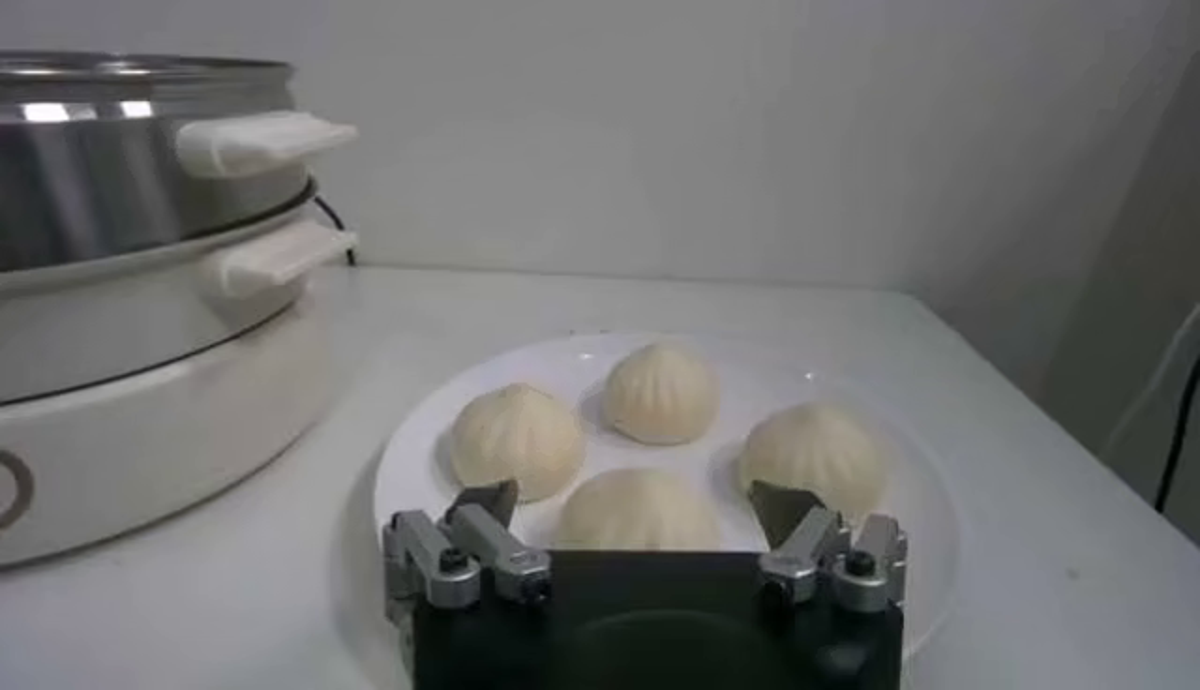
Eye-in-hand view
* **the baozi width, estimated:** 8 cm.
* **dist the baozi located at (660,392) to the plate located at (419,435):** 15 cm.
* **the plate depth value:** 36 cm.
